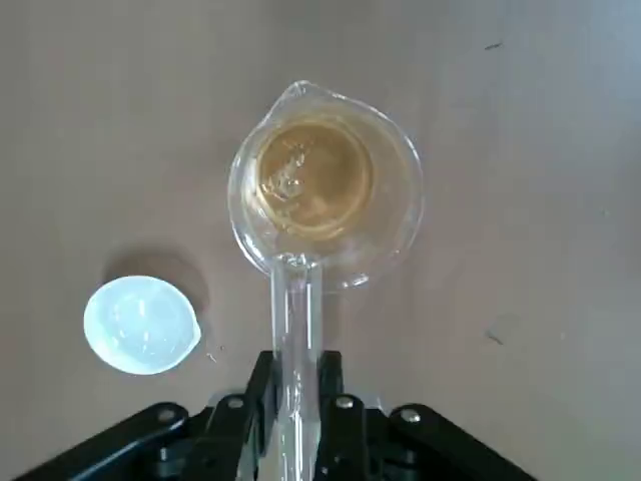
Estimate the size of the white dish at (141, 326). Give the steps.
Real size ≈ 6.7 cm
Edges: (89, 342), (192, 307)
Size in pixels = √((192 − 89)² + (342 − 307)²) = 109 px
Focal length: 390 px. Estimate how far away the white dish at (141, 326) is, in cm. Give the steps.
Depth = focal length × real size ÷ size in pixels = 390 × 6.7 ÷ 109 = 24.0 cm
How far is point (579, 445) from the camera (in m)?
0.349
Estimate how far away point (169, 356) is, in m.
0.247
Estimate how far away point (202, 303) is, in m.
0.263
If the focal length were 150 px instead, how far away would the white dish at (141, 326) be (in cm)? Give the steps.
Depth = focal length × real size ÷ size in pixels = 150 × 6.7 ÷ 109 = 9.2 cm
